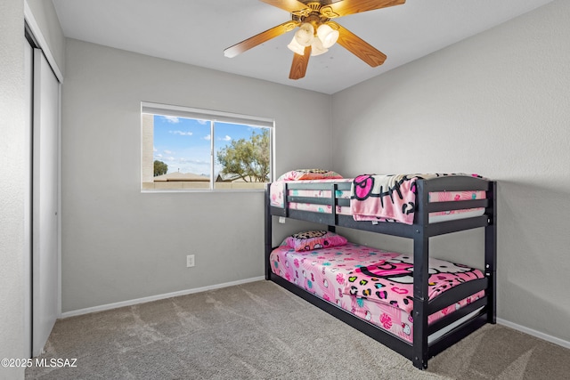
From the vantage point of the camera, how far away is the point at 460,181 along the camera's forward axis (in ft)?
6.62

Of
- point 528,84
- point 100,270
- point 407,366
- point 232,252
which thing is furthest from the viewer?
point 232,252

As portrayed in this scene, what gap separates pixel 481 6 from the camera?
204 cm

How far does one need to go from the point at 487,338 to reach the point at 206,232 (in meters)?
2.57

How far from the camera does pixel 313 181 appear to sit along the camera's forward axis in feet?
8.82

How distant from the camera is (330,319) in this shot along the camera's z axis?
7.79 feet

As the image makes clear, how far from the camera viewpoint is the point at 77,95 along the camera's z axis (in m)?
2.49

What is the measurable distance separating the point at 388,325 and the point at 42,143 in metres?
2.64

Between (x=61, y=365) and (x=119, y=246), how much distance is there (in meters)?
1.04

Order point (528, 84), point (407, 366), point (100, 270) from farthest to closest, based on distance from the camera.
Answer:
1. point (100, 270)
2. point (528, 84)
3. point (407, 366)

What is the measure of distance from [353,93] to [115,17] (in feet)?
8.37

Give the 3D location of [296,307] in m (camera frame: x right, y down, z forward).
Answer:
(0.10, 1.06, 2.62)

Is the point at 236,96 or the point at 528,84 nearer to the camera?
the point at 528,84

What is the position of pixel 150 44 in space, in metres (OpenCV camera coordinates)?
(-1.20, -1.29, 2.58)

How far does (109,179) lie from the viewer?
2623 mm

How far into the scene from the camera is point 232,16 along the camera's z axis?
2.15 metres

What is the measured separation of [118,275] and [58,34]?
203cm

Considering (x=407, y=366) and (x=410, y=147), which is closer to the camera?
(x=407, y=366)

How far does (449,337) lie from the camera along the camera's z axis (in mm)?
1939

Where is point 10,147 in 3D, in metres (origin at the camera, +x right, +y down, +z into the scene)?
(-1.06, -0.17, 1.12)

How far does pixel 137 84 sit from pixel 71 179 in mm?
1037

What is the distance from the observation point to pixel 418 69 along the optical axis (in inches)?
112
